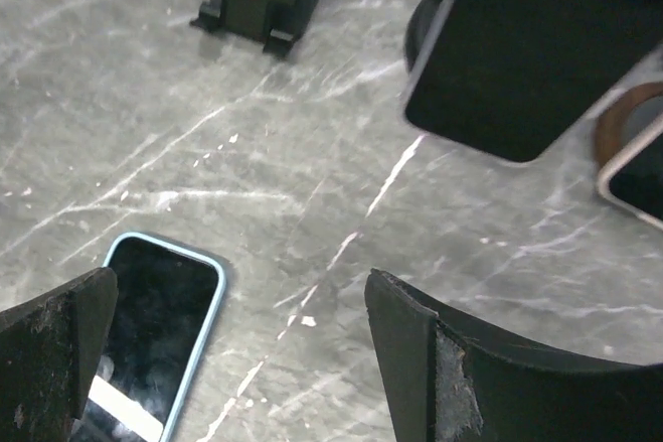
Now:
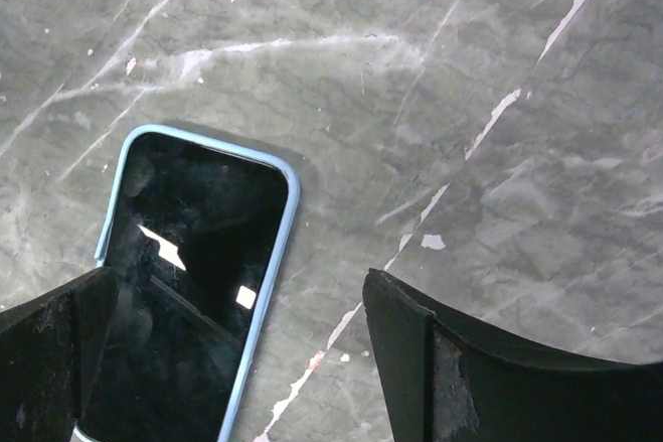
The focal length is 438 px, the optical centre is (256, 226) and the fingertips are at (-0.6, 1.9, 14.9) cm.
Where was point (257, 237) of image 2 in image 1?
[195, 309]
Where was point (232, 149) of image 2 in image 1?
[186, 252]
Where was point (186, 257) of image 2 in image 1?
[146, 321]
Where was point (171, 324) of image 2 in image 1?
[127, 370]
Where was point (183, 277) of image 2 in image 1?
[141, 335]
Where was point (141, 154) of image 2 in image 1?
[124, 250]
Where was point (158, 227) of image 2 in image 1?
[129, 299]
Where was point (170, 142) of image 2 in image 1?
[145, 244]
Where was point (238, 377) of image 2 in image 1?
[171, 417]
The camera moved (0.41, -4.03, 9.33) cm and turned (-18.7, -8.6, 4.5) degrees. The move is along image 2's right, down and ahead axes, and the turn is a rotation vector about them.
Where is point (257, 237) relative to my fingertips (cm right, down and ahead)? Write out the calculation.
Same point in image 1: (195, 309)
Lens distortion: small
With the camera's turn undone = (195, 309) rotated by (18.7, 8.6, -4.5) degrees = (263, 166)
Parallax in y = 166 - 237 = -71 px
Pixels from centre = 166 - 226 = -60 px
Depth = (focal length · move down - pixels from centre · move ahead) / parallax = (438 · (-4.03) - (-60) · 9.33) / (-71) = (-1765.14 - (-559.8)) / (-71) = -1205.34 / (-71) = 17.0 cm
Right of the camera = (x - centre x) · depth / focal length = (257 - 256) · 17.0 / 438 = 0.0 cm
Down from the camera = (y - centre y) · depth / focal length = (237 - 226) · 17.0 / 438 = 0.4 cm
From the fingertips = (right, down, depth) - fingertips = (0.0, 0.4, 17.0) - (-0.6, 1.9, 14.9) = (0.6, -1.5, 2.1) cm
If I closed now, would that point be between the fingertips? no
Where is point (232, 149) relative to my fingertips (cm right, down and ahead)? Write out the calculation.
Same point in image 1: (186, 252)
Lens distortion: small
With the camera's turn undone = (186, 252) rotated by (18.7, 8.6, -4.5) degrees = (248, 110)
Parallax in y = 110 - 149 = -39 px
Pixels from centre = 110 - 226 = -116 px
Depth = (focal length · move down - pixels from centre · move ahead) / parallax = (438 · (-4.03) - (-116) · 9.33) / (-39) = (-1765.14 - (-1082.28)) / (-39) = -682.86 / (-39) = 17.5 cm
Right of the camera = (x - centre x) · depth / focal length = (232 - 256) · 17.5 / 438 = -1.0 cm
Down from the camera = (y - centre y) · depth / focal length = (149 - 226) · 17.5 / 438 = -3.1 cm
From the fingertips = (right, down, depth) - fingertips = (-1.0, -3.1, 17.5) - (-0.6, 1.9, 14.9) = (-0.4, -5.0, 2.6) cm
If I closed now, would that point be between the fingertips? no
